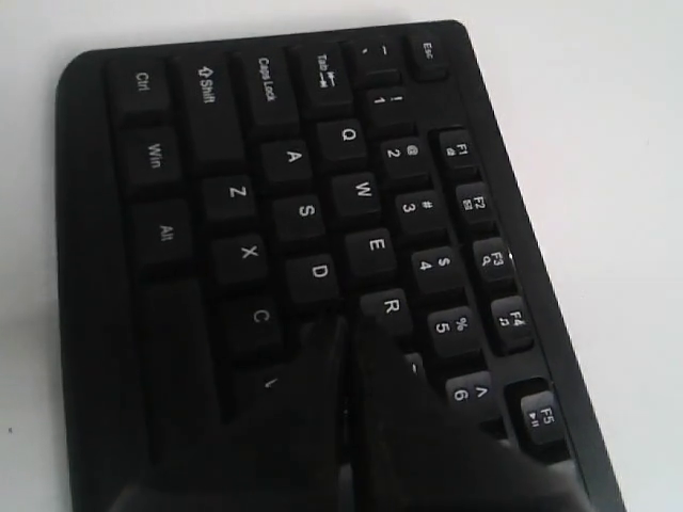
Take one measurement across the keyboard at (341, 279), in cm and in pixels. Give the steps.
Physical size ≈ 14.5 cm
Opposite edges: (60, 301), (542, 265)
Size in pixels = √((542 − 60)² + (301 − 265)²) = 483 px
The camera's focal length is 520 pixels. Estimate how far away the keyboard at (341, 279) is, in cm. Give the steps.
Distance = focal length × physical size / size in pixels = 520 × 14.5 / 483 = 15.6 cm
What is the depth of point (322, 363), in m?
0.092
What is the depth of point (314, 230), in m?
0.157
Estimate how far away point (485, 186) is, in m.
0.172
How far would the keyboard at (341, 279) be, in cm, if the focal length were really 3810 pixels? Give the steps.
Distance = focal length × physical size / size in pixels = 3810 × 14.5 / 483 = 114.4 cm
